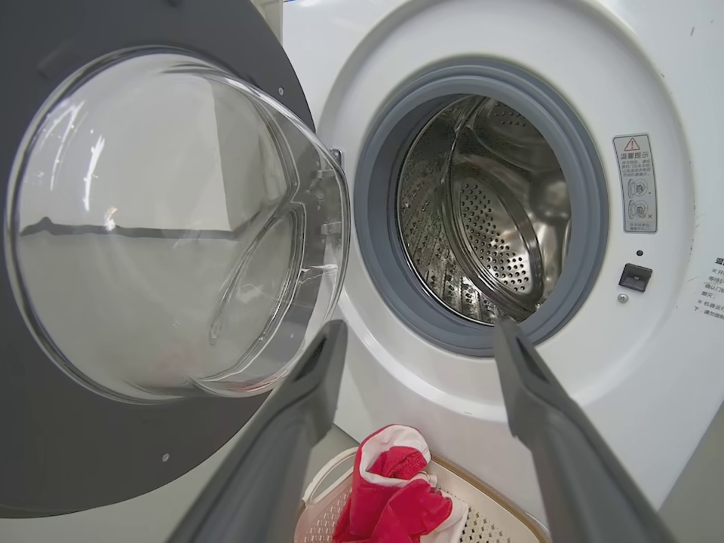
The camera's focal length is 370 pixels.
Input: How far back from point (x=660, y=298) is point (x=461, y=362) along the optical axis?
Output: 7.3 inches.
Input: I need to know which is nearer the camera, point (x=488, y=446) or point (x=557, y=124).
Output: Point (x=557, y=124).
Input: From the camera, how far is point (x=418, y=448)?
Output: 19.2 inches.
Input: What's the z-distance of point (x=690, y=451) from the camera?
Output: 11.1 inches.
Input: What's the range from the camera to point (x=628, y=432)?
Output: 12.4 inches.
